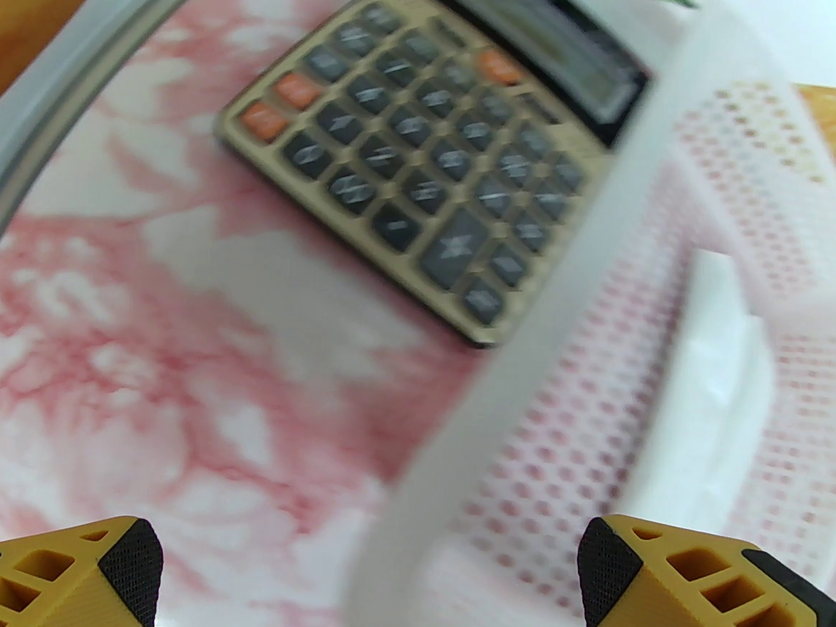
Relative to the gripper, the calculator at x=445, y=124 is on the right.
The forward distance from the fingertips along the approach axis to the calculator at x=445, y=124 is 14.1 cm.
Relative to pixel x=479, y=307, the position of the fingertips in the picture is lower.
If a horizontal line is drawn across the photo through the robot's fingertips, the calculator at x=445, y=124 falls above it.
